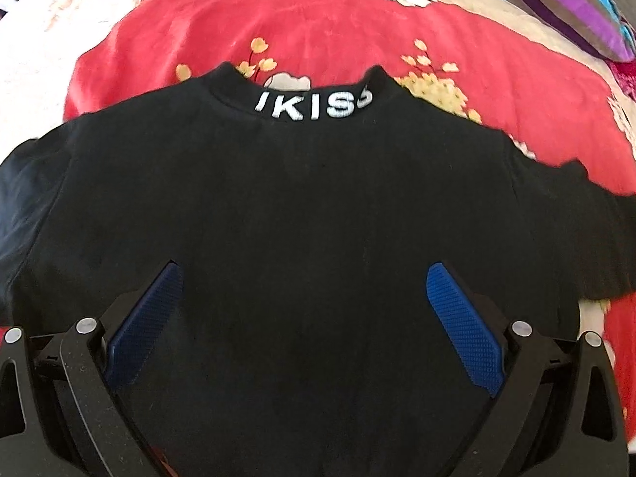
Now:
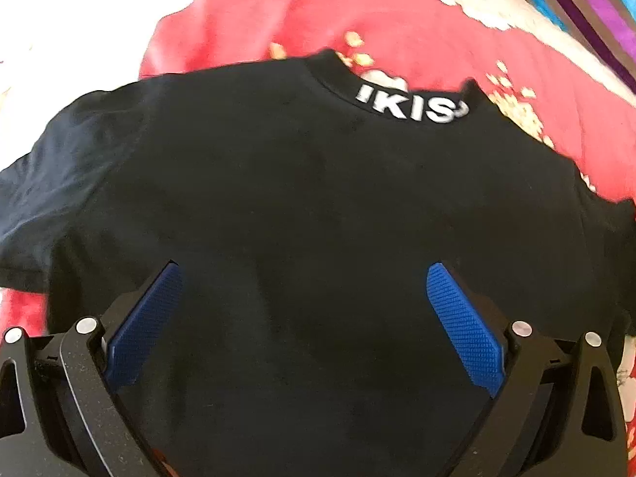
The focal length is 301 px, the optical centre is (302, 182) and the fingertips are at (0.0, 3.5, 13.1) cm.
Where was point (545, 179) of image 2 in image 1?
[467, 155]
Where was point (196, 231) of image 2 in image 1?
[118, 253]
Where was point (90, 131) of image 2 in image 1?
[28, 177]
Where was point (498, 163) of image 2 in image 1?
[407, 147]
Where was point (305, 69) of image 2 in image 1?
[203, 88]
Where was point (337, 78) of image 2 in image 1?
[235, 91]
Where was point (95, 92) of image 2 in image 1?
[28, 141]
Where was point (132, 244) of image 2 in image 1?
[71, 273]
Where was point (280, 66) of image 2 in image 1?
[181, 89]
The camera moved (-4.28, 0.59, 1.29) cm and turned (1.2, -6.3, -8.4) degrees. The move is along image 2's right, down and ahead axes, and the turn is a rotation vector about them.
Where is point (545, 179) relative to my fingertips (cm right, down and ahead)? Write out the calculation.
In image 1: (467, 155)
Lens distortion: too large to triangulate
Depth ≈ 18.5 cm
Right of the camera ≈ 19.7 cm
Down from the camera ≈ -0.3 cm
Offset = (right, down, depth) - fingertips = (19.7, -0.3, 18.5) - (0.0, 3.5, 13.1) = (19.7, -3.8, 5.4) cm
Between the fingers? no
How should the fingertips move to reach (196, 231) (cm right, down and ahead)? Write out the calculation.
In image 1: (118, 253)
Lens distortion: too large to triangulate
Depth ≈ 15.3 cm
Right of the camera ≈ -5.7 cm
Down from the camera ≈ 2.6 cm
Offset = (right, down, depth) - fingertips = (-5.7, 2.6, 15.3) - (0.0, 3.5, 13.1) = (-5.7, -0.9, 2.2) cm
Between the fingers? no
